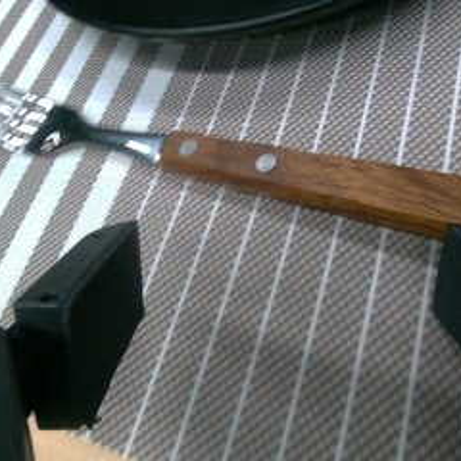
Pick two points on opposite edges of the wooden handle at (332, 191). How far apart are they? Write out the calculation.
Physical size ≈ 1.5 cm
Opposite edges: (329, 212), (339, 155)
Size in pixels = √((339 - 329)² + (212 - 155)²) = 58 px
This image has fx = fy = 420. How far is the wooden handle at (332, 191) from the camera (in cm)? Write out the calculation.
Distance = focal length × physical size / size in pixels = 420 × 1.5 / 58 = 10.9 cm
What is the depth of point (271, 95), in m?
0.145
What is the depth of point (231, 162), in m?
0.122
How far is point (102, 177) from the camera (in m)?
0.149
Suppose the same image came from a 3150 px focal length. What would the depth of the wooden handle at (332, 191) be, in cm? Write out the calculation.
Distance = focal length × physical size / size in pixels = 3150 × 1.5 / 58 = 81.5 cm
